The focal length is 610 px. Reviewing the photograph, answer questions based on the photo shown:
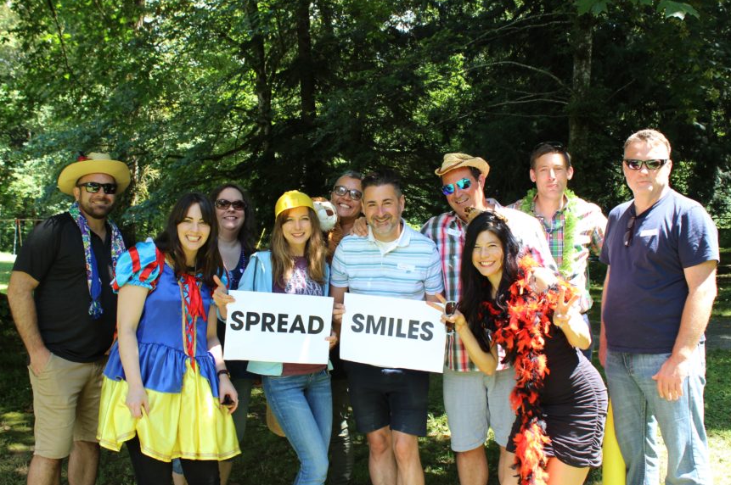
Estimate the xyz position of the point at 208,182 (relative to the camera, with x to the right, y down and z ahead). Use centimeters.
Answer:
(-297, -113, 1151)

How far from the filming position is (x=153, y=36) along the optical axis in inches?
407

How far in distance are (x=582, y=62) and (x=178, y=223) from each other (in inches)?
363

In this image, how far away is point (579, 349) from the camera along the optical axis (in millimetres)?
3963

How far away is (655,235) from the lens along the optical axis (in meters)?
3.53

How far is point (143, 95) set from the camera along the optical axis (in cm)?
1028

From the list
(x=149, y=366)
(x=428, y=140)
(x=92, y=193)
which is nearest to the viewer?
(x=149, y=366)

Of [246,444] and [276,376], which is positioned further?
[246,444]

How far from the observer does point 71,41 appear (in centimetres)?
1105

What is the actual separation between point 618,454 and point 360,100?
6866 mm

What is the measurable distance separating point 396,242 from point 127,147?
810 cm

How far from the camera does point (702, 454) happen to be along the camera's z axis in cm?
347

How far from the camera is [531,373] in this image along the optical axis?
11.5ft

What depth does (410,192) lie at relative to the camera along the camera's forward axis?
12138 millimetres

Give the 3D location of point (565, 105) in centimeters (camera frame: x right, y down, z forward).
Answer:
(385, -265, 1176)

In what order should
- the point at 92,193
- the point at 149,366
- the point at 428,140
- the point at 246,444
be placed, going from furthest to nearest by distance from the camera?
1. the point at 428,140
2. the point at 246,444
3. the point at 92,193
4. the point at 149,366

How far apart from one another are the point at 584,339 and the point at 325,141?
8190mm

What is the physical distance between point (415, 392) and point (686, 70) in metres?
7.29

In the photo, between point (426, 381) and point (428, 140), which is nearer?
point (426, 381)

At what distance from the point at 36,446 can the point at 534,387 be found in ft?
10.4

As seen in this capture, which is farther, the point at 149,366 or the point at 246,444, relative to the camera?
the point at 246,444

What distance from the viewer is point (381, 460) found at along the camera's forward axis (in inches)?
158

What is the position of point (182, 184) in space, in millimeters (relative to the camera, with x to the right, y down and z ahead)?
(-3264, -1035, 10832)
